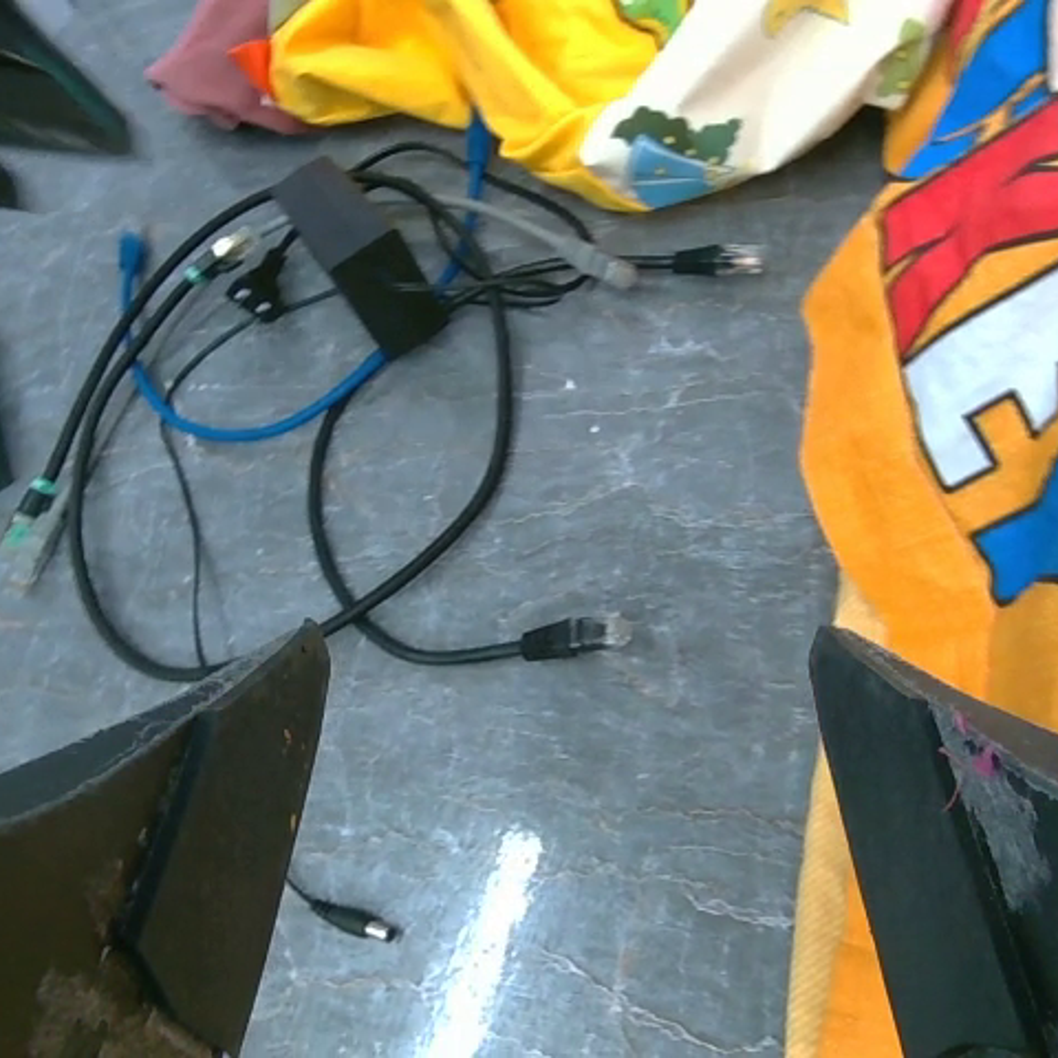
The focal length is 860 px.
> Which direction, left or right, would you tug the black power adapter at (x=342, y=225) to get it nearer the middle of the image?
right
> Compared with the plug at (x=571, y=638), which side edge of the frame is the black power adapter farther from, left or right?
right
